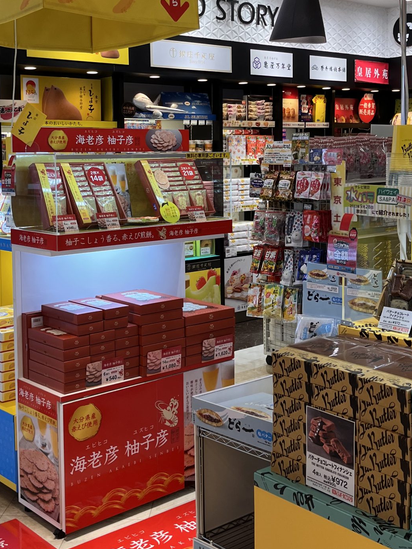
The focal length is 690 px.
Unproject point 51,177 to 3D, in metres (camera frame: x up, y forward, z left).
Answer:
(0.48, 3.32, 0.75)

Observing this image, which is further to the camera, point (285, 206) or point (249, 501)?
point (285, 206)

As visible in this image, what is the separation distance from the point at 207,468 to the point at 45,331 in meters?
1.33

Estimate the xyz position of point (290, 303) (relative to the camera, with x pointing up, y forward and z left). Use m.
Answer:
(-0.23, 5.64, -0.68)

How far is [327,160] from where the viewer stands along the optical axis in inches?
193

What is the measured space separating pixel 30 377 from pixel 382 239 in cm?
188

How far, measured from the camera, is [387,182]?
7.40 ft

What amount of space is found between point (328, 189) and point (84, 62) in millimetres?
2625

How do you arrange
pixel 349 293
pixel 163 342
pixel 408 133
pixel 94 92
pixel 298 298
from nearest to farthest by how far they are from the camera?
pixel 408 133, pixel 349 293, pixel 163 342, pixel 298 298, pixel 94 92

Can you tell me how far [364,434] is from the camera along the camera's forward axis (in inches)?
65.5

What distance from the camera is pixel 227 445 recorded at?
2.29 meters

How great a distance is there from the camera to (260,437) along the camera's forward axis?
6.95 ft

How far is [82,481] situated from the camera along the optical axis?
133 inches

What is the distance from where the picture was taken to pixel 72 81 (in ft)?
22.1

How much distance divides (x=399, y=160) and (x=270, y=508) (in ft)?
3.70

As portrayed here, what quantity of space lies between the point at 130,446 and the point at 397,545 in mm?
2112

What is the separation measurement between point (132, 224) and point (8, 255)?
1.38m

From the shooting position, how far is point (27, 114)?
328 centimetres

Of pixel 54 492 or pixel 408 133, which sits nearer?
pixel 408 133

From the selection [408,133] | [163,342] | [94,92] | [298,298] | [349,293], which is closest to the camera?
[408,133]

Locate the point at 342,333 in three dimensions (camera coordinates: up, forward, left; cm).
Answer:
(-17, 207, -40)

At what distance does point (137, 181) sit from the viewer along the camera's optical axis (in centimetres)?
369

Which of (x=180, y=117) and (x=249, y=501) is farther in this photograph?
(x=180, y=117)
